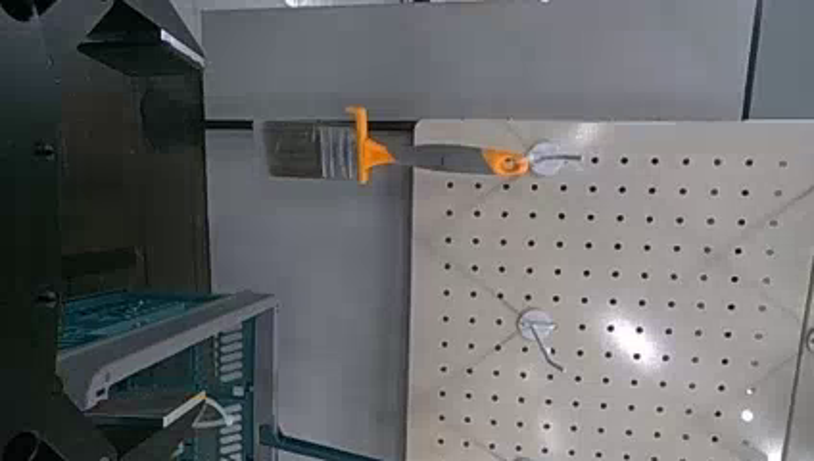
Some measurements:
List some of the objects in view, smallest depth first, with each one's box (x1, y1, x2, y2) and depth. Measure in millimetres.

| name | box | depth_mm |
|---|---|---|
| white pegboard | [407, 121, 814, 461] | 428 |
| metal pegboard hook | [518, 309, 564, 373] | 440 |

